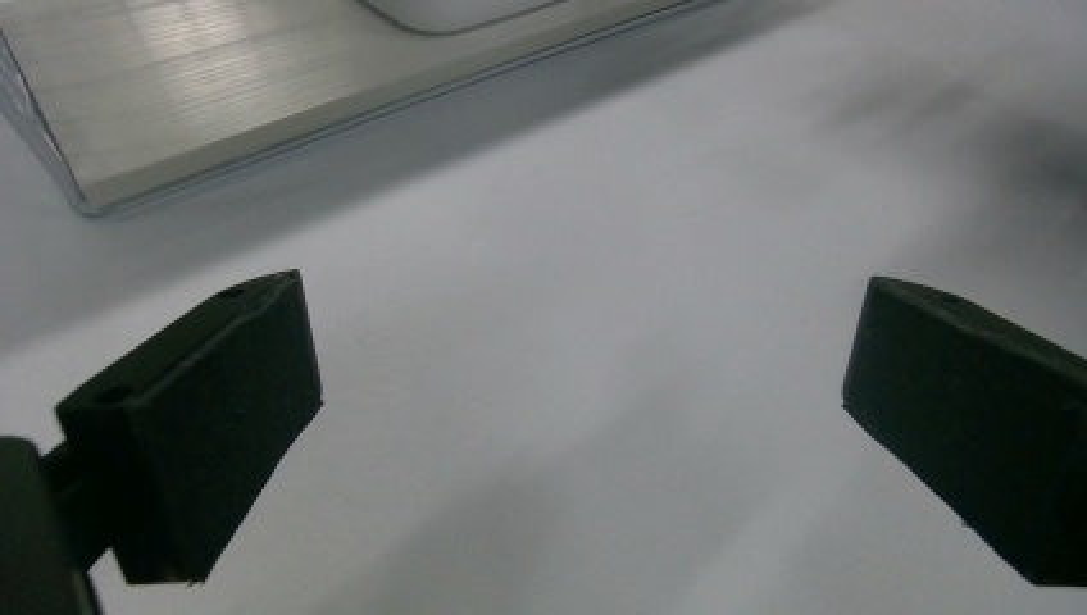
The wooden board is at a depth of 8 inches.
